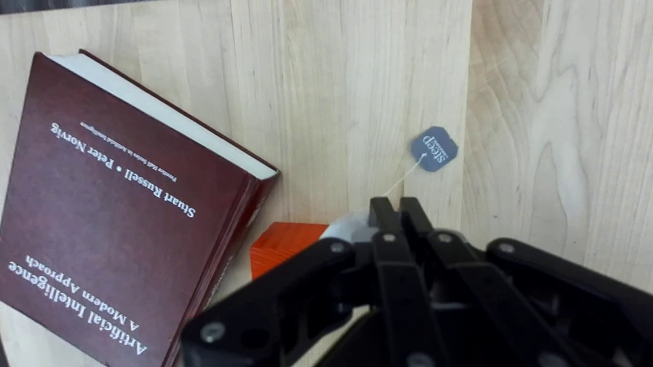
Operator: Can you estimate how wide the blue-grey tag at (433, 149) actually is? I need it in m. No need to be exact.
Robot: Roughly 0.03 m.
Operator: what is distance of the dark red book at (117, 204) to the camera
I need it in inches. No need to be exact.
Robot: The camera is 12 in from the dark red book at (117, 204).
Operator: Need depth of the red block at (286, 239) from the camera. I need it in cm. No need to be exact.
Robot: Looks like 28 cm.
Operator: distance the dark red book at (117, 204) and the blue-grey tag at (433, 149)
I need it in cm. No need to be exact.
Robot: They're about 25 cm apart.
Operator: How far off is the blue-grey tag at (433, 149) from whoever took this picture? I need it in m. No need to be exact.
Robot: Around 0.27 m.
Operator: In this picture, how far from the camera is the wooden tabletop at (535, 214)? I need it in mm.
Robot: Close to 267 mm.
